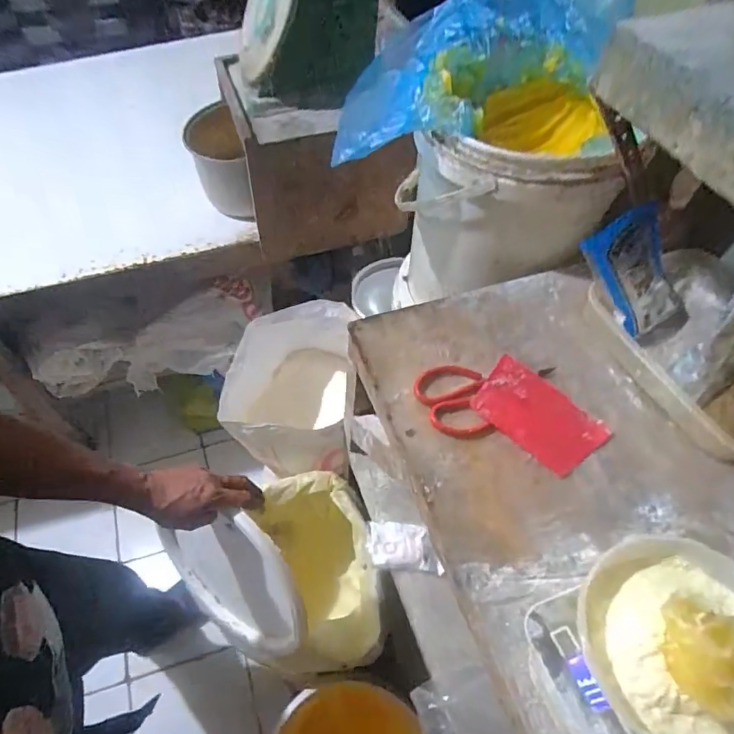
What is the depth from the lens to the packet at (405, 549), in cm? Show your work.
Edge pixels: (368, 523), (443, 574)
Physical size across the line of sight ≈ 15.6 cm
Size in pixels = √((443 − 368)² + (574 − 523)²) = 91 px
Focal length ≈ 490 px
Distance = focal length × physical size ÷ size in pixels = 490 × 15.6 ÷ 91 = 84.0 cm
